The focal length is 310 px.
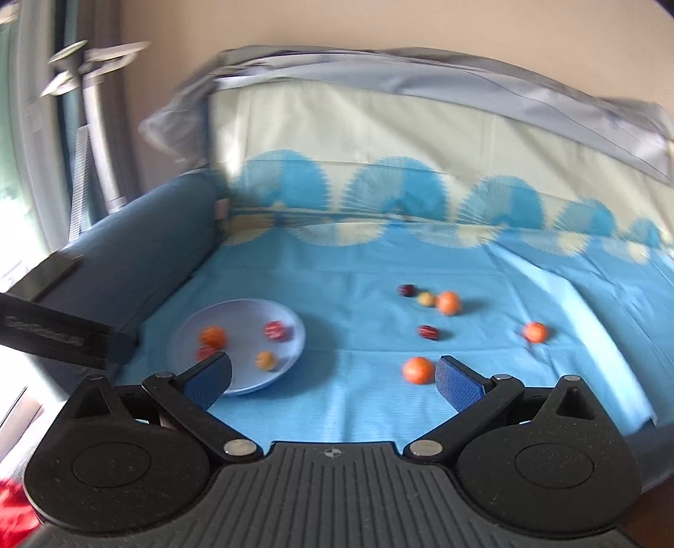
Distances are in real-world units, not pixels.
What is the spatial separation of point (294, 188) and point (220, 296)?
1.147ft

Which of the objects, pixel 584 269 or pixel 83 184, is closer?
pixel 584 269

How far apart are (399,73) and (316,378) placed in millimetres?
681

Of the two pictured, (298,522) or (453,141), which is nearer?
(298,522)

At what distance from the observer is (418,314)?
1.673 ft

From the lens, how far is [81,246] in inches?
15.61

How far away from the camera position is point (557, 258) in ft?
2.080

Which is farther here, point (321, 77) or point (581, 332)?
point (321, 77)

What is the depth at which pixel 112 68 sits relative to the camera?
21.52 inches

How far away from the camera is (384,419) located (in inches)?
13.52

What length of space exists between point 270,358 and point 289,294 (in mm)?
187

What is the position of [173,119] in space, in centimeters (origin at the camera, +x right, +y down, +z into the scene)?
(-44.6, -44.7, 70.0)

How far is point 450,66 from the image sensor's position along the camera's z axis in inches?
24.31

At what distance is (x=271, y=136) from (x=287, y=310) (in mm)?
484

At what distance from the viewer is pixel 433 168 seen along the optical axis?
718mm

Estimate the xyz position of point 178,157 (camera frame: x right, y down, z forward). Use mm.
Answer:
(-458, -362, 787)

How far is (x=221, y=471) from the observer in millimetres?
48
